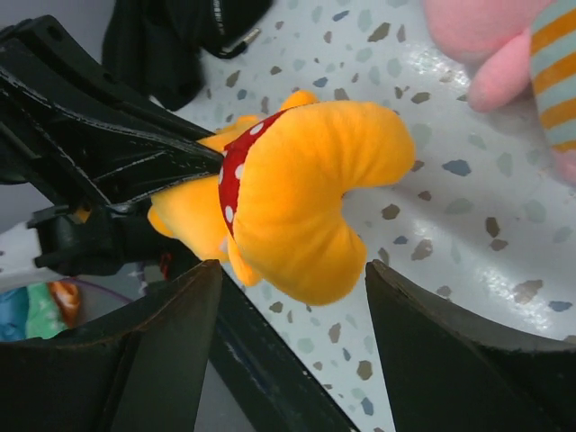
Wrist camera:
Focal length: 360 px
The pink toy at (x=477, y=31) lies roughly 6 inches from the fingertips.
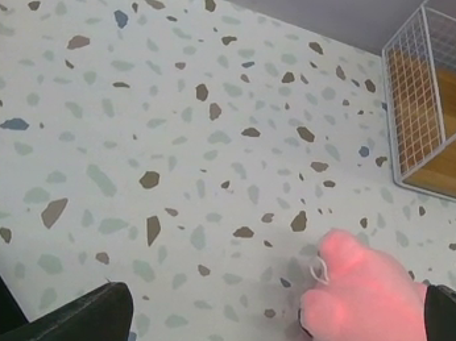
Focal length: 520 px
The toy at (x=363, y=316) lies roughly 9 inches from the fingertips.
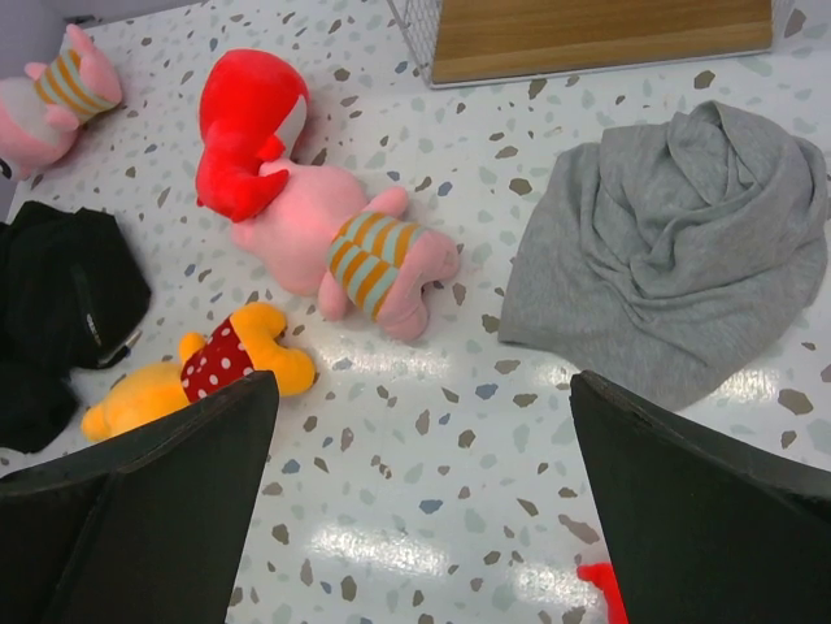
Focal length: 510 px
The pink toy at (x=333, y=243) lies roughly 11 inches from the fingertips.
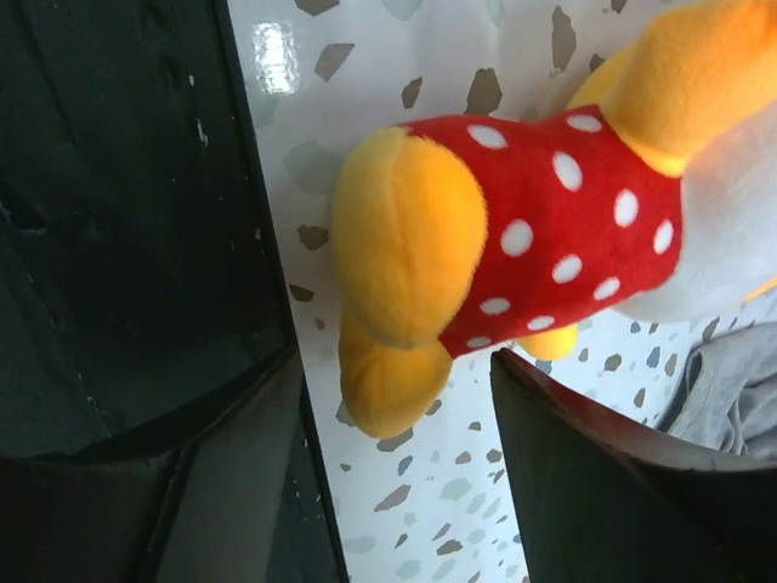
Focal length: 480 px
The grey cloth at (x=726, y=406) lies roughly 13 inches from the fingertips.
